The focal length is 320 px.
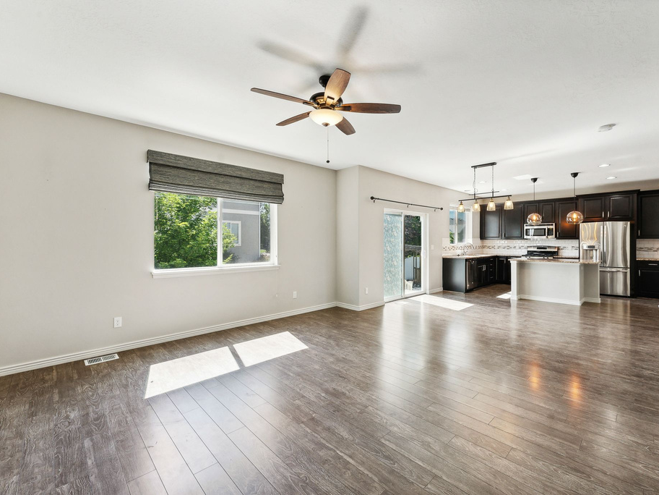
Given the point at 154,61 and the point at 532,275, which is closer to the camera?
the point at 154,61

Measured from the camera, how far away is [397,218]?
658cm

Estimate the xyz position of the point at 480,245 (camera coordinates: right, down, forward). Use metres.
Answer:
(4.69, -0.06, 9.48)

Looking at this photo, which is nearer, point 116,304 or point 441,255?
point 116,304

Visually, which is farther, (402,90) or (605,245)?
(605,245)

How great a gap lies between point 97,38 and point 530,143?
4768 millimetres

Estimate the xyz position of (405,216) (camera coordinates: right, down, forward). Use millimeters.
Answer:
(1651, -663, 6738)

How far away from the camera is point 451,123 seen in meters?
3.55

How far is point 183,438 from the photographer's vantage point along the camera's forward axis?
2.11 m

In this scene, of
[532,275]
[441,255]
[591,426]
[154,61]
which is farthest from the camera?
[441,255]

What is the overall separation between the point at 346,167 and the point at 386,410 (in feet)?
14.3

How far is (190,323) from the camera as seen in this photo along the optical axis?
4.28m

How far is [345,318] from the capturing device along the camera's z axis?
5.14 metres

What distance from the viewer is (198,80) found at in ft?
9.04

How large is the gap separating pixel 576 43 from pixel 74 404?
14.9 feet

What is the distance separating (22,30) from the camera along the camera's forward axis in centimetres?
219

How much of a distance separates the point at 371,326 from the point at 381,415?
237 centimetres

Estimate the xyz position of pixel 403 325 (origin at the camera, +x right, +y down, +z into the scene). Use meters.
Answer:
(1.11, 1.15, 4.63)

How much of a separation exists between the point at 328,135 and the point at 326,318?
2.79m

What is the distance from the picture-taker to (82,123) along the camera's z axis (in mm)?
3502

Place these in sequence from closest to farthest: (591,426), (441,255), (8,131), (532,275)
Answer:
(591,426) → (8,131) → (532,275) → (441,255)

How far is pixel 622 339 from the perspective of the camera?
3804 millimetres

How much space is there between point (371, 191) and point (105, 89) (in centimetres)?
402
